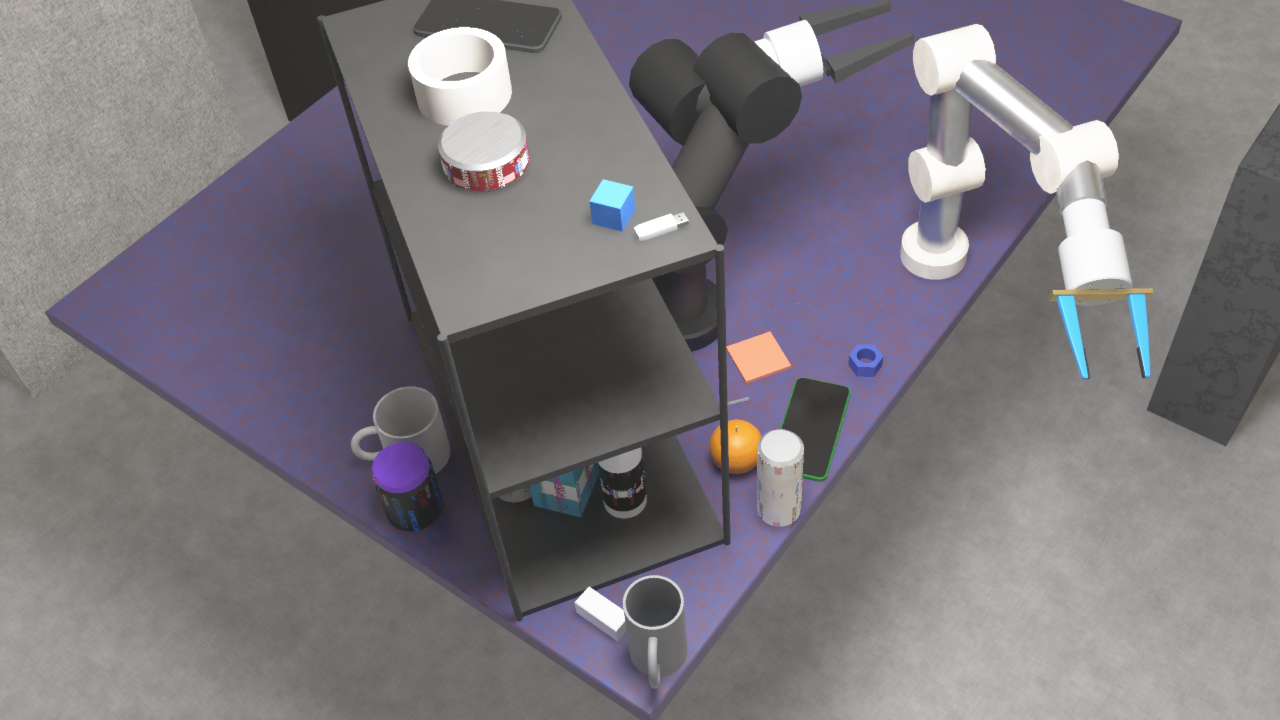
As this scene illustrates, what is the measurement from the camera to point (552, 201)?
1268 millimetres

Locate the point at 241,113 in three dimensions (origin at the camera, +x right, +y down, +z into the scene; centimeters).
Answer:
(-104.9, -64.9, 351.0)

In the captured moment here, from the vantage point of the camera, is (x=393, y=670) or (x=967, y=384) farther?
(x=967, y=384)

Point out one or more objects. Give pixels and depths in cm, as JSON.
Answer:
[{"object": "can", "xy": [779, 477], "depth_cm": 152.8}]

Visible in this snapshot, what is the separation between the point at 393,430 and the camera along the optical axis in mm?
1713

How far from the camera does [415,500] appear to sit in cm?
159.1

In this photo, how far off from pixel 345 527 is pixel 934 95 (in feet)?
5.03

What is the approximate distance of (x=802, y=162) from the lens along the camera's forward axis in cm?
202.1

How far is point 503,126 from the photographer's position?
1.29m

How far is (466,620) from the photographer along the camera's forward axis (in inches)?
98.80

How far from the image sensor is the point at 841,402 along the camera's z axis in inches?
67.59

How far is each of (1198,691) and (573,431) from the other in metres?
1.48

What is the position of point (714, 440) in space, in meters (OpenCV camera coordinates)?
(0.092, 0.099, 1.639)

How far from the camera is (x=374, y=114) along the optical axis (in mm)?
1367

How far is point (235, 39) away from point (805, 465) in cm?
266.0

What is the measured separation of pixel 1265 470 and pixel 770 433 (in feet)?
4.99

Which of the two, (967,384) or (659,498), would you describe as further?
(967,384)

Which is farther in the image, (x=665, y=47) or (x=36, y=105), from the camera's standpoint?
(x=36, y=105)
